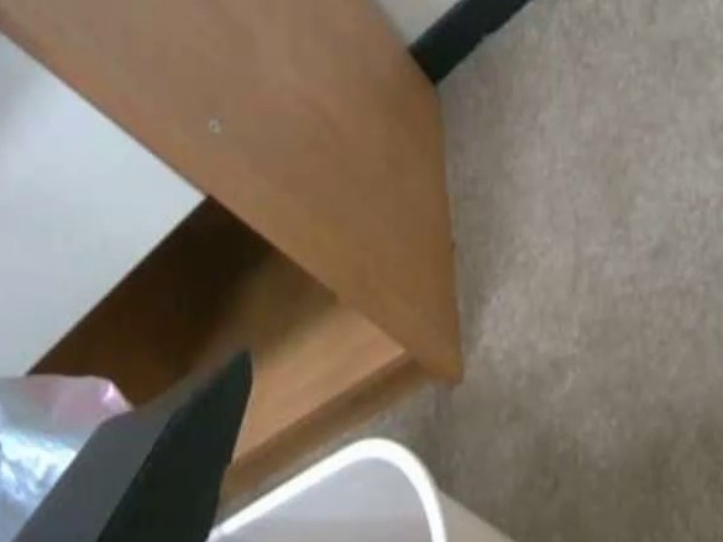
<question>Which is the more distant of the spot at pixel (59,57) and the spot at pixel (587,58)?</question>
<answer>the spot at pixel (587,58)</answer>
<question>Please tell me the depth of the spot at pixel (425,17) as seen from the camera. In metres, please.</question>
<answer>0.732 m</answer>
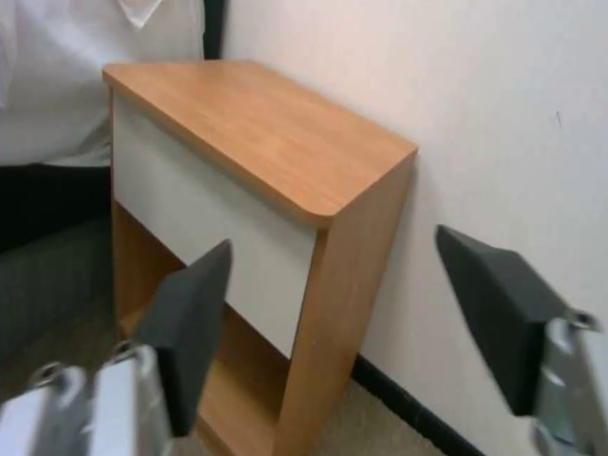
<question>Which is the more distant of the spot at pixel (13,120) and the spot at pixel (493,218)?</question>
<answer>the spot at pixel (493,218)</answer>
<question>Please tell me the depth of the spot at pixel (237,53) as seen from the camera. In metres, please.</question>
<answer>0.779 m</answer>
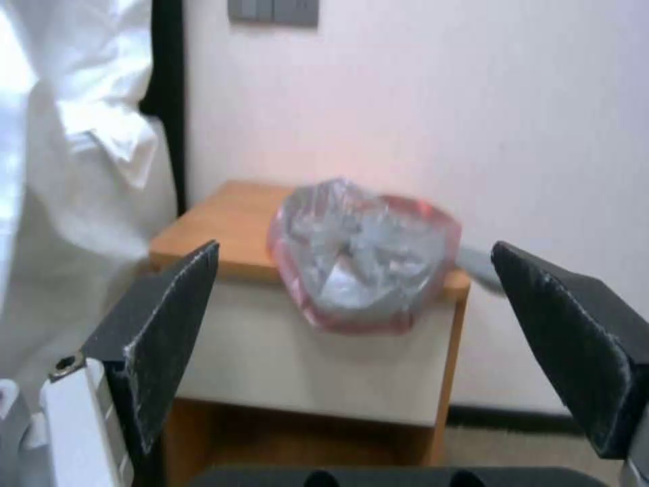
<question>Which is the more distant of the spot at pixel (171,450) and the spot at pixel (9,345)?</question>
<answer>the spot at pixel (171,450)</answer>
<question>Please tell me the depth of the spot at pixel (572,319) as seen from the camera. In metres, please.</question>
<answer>0.087 m</answer>
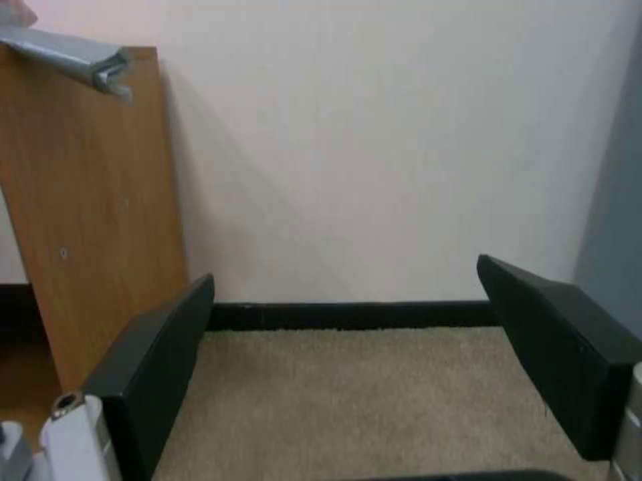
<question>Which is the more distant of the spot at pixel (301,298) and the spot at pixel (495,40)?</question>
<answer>the spot at pixel (301,298)</answer>
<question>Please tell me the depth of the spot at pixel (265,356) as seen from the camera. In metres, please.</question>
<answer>0.683 m</answer>
